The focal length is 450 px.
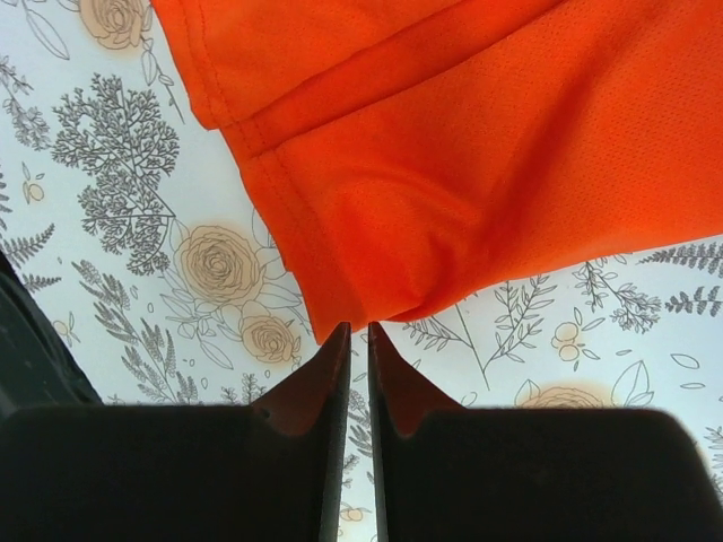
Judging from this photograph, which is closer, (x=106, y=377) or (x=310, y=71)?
(x=310, y=71)

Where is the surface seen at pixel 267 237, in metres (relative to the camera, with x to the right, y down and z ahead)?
(-0.041, -0.016, 0.190)

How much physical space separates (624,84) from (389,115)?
2.93 inches

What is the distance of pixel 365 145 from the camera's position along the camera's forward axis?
0.519 feet

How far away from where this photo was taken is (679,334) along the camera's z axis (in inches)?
7.00

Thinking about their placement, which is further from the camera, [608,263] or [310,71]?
[608,263]

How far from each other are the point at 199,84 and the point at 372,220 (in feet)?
0.25

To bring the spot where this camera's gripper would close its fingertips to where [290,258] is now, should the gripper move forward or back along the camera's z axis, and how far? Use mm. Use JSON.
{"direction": "forward", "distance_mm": 29}

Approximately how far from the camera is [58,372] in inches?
9.64

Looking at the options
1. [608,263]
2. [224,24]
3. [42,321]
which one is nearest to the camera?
[224,24]

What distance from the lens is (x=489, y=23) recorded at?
137 mm

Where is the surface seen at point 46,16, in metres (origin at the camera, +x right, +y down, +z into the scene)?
(-0.120, -0.099, 0.167)

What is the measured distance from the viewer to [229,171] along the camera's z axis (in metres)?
0.18

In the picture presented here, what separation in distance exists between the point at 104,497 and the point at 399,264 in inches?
5.73

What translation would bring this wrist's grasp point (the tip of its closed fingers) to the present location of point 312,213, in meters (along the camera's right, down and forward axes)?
(-0.017, -0.042, 0.018)

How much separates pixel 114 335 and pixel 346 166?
155mm

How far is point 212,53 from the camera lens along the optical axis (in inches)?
5.80

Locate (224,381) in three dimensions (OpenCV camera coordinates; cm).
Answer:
(-7.1, 5.4, 22.7)

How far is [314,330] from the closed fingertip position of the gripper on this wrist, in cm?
4.2

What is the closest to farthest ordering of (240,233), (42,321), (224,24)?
(224,24) → (240,233) → (42,321)

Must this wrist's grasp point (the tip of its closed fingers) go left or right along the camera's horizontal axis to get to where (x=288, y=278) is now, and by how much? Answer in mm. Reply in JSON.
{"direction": "left", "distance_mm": 31}

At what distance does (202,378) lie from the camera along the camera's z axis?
229mm

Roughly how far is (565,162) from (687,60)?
4.3cm

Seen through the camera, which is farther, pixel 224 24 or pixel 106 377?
pixel 106 377

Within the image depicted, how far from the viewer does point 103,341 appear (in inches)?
9.03

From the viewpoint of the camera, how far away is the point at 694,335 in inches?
6.96

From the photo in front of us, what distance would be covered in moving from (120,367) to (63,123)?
12.4 cm
